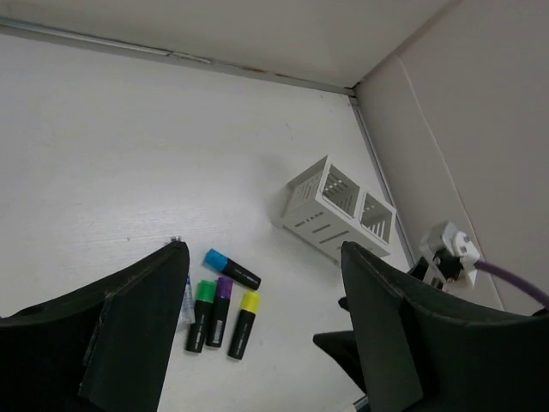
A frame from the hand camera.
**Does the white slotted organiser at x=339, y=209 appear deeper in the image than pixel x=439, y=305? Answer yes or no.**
yes

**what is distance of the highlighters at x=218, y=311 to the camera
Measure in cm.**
about 51.5 cm

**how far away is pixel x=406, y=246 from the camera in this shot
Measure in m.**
about 0.877 m

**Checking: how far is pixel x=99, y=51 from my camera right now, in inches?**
about 22.3 in

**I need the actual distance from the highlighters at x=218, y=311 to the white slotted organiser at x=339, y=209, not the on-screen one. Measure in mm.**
about 257 mm

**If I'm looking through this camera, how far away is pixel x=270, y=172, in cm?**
about 68.6 cm

